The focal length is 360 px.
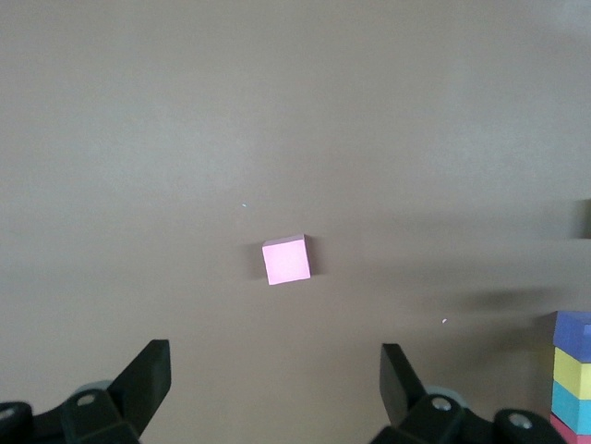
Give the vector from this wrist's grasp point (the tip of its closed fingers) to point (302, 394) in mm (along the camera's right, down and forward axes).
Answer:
(17, 233, 461)

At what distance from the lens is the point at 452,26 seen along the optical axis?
545 millimetres

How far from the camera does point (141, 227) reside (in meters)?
0.593

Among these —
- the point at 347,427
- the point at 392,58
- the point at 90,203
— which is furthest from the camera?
the point at 347,427

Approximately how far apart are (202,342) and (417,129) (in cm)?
50.4

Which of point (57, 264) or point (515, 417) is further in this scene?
point (57, 264)

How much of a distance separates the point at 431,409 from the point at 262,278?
50.8cm

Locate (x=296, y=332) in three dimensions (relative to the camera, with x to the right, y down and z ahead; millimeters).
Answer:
(-3, 182, 611)

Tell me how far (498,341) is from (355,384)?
255mm

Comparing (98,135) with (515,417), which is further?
(98,135)

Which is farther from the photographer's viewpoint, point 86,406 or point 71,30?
point 71,30

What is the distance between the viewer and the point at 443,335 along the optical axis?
60.7cm

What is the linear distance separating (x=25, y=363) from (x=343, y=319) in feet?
1.857

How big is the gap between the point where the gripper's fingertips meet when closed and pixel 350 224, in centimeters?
43.8

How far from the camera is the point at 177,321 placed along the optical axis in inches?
24.12

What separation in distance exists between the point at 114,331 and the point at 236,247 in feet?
0.862

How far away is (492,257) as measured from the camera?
58.9cm

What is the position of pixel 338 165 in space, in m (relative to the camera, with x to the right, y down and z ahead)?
(0.064, -0.097, 0.575)

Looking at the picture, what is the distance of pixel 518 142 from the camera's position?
0.565 meters

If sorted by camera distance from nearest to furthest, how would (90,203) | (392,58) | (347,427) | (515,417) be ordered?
(515,417) < (392,58) < (90,203) < (347,427)

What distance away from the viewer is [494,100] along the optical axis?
0.557 metres

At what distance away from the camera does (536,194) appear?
0.574 metres

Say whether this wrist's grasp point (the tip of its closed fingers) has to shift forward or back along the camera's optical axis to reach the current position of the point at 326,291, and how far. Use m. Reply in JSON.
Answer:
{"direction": "forward", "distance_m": 0.437}

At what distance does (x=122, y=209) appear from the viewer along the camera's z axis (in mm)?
590

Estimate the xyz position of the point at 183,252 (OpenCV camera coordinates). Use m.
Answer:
(-0.192, 0.043, 0.597)

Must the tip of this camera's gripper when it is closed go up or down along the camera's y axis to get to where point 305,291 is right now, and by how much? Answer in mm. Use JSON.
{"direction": "down", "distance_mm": 48}

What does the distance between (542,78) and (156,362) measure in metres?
0.664
